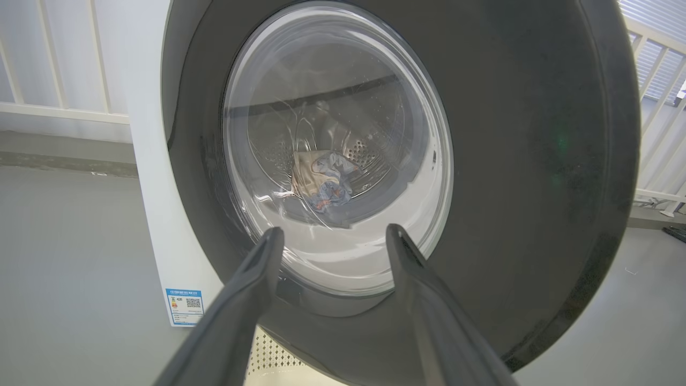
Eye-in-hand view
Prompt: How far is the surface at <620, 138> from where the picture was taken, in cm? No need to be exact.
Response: Depth: 12 cm.

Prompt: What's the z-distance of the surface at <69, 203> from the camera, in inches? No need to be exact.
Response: Looks like 33 in.

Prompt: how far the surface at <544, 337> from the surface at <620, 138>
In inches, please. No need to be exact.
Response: Around 5 in.

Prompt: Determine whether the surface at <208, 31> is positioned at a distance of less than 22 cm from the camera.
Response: No

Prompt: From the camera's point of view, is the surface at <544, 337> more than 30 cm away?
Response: No

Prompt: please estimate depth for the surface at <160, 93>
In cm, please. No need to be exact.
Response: 32 cm, roughly.

